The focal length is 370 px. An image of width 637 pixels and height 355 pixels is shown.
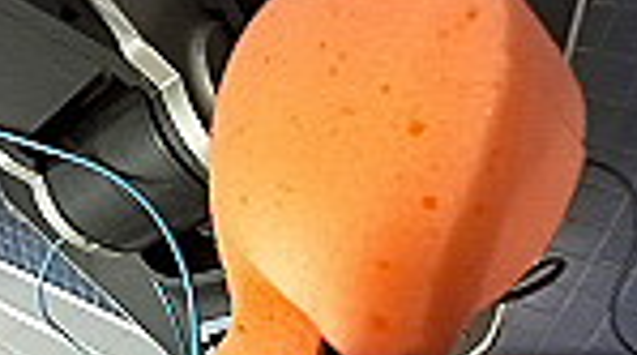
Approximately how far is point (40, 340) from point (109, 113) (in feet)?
3.282

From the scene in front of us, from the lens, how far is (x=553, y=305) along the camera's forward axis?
0.606 m

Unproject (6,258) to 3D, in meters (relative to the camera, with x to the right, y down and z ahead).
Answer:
(-0.975, 0.254, 1.092)

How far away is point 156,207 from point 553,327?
654 mm

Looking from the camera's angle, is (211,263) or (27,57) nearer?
(27,57)

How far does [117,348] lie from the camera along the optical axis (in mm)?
913

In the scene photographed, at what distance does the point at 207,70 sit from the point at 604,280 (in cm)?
64.0

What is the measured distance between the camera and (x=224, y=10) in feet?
0.750

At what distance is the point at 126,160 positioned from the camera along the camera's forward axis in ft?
0.726

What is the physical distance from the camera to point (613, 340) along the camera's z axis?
1.965ft

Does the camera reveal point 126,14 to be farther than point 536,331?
No

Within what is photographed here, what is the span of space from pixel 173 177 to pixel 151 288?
214mm

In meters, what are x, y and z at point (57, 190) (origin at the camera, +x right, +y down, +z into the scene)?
(-0.183, 0.009, 0.249)

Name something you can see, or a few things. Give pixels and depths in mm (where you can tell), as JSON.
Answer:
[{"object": "dark blue floor tiles", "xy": [617, 74], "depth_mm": 480}, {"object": "thin blue cable", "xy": [164, 228]}, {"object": "sponge", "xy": [395, 160]}]

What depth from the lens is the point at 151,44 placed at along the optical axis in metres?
0.187

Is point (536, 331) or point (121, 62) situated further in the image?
point (536, 331)

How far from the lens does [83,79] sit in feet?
0.645

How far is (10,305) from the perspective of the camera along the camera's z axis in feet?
3.201
